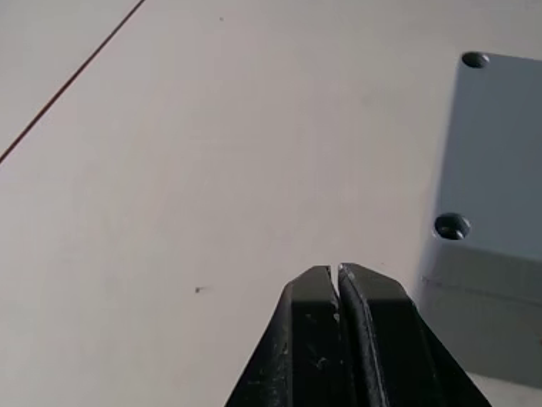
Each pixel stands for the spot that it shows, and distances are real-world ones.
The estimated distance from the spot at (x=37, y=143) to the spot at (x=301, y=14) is 137 mm.
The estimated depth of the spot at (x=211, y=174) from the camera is 214 mm.
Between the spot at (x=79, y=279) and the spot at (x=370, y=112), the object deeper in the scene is the spot at (x=370, y=112).
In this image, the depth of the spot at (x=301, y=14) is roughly 278 mm.
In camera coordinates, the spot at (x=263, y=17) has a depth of 278 mm.
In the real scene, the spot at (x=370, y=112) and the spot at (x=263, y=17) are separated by 83 mm, point to point.
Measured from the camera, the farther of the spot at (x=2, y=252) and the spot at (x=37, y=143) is the spot at (x=37, y=143).
